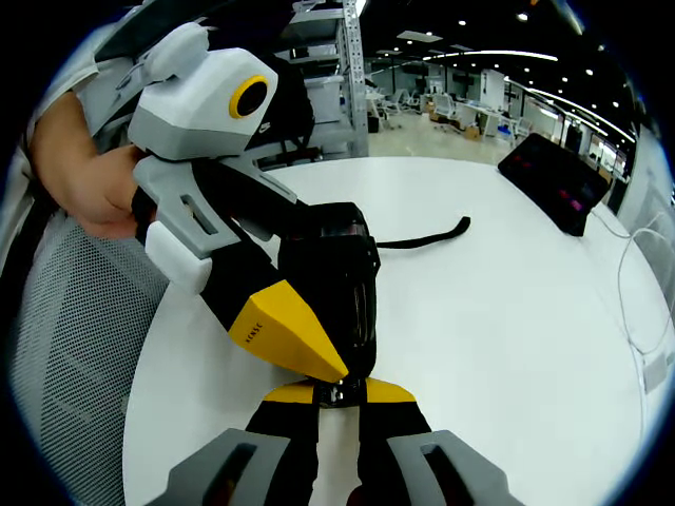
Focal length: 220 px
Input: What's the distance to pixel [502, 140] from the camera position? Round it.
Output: roughly 112 in
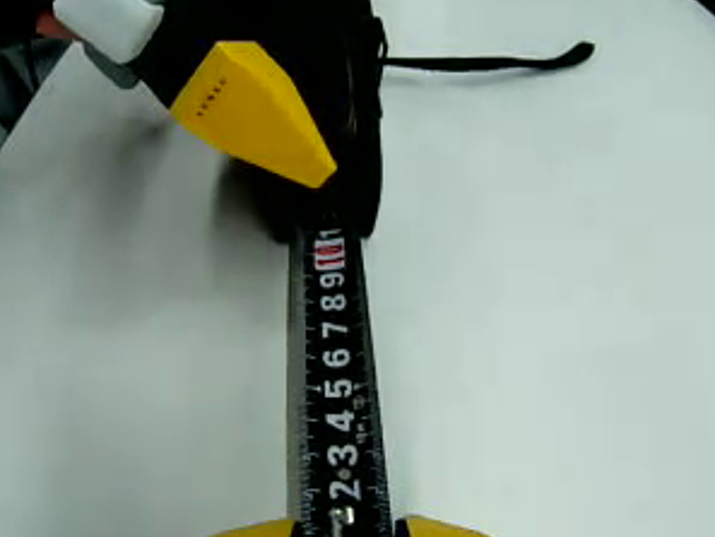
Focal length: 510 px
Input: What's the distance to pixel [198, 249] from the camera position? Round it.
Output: roughly 8 in
